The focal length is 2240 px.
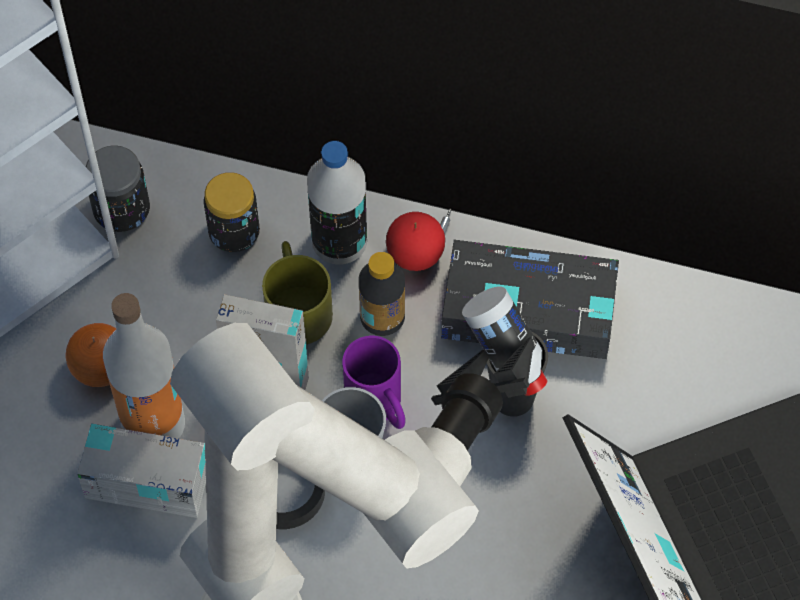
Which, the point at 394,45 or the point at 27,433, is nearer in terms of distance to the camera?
the point at 27,433

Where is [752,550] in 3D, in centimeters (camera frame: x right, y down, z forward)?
(40.8, 29.0, 259.7)

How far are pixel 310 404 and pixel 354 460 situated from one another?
10.1 cm

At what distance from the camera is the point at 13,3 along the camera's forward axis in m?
2.359

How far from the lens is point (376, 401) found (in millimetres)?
2587

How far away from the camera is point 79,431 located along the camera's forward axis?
2686 millimetres

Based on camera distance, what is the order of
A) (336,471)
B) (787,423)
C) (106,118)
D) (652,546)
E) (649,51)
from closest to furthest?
1. (336,471)
2. (652,546)
3. (787,423)
4. (649,51)
5. (106,118)

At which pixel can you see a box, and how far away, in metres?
(143, 470), 2.581 metres

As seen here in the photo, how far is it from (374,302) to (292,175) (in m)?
0.266

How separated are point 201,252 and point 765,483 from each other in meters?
0.749

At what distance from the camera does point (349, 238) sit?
2.740 metres

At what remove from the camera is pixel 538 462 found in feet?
8.742

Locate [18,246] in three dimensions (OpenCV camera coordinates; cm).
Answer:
(-47.4, -6.6, 278.6)

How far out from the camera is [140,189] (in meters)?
2.757

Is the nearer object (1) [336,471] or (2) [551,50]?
(1) [336,471]

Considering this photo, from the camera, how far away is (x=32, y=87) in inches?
98.63

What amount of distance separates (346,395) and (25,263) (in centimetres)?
46.3

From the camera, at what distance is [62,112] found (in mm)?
2489
